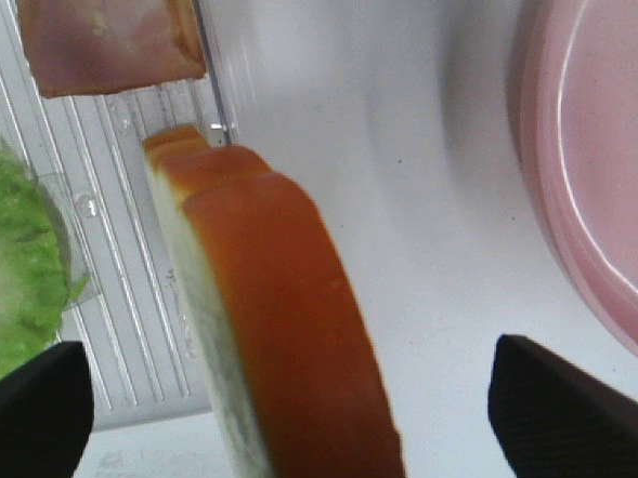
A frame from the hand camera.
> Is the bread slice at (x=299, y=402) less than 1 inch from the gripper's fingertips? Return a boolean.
false
